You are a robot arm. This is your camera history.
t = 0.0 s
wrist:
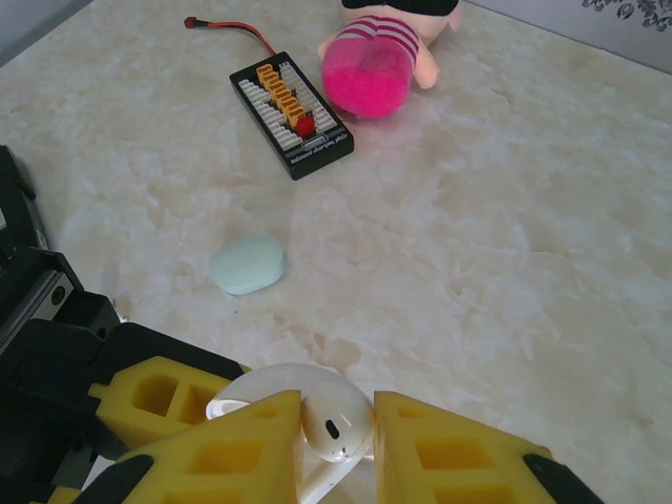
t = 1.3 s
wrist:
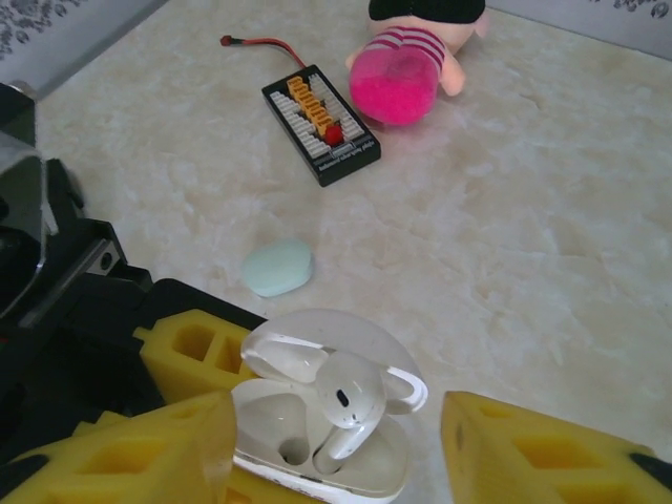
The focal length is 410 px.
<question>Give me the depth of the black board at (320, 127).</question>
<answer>Estimated at 40.0 centimetres.</answer>
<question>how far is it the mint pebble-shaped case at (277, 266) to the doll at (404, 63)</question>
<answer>~21.3 centimetres</answer>
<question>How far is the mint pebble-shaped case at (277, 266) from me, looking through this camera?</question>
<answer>Close to 33.6 centimetres.</answer>
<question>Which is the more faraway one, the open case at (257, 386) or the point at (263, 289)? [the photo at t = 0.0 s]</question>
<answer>That's the point at (263, 289).</answer>
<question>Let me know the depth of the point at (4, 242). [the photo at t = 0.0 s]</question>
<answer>Approximately 34.1 centimetres.</answer>
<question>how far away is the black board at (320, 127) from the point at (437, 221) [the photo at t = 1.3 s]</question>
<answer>roughly 14.4 centimetres</answer>
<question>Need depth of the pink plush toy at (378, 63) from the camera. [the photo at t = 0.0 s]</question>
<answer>Close to 35.8 centimetres.</answer>
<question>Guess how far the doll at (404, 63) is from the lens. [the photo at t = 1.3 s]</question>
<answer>36.7 centimetres or so.</answer>
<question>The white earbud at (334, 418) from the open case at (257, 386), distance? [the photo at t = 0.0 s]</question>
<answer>roughly 2.1 centimetres</answer>
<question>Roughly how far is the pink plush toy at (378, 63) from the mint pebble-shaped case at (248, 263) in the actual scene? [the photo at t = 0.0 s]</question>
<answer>roughly 20.5 centimetres</answer>
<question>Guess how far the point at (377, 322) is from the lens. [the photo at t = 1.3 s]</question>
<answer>I'd estimate 33.1 centimetres.</answer>
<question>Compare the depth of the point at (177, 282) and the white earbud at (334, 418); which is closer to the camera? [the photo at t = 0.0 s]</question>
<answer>Should be the white earbud at (334, 418).</answer>
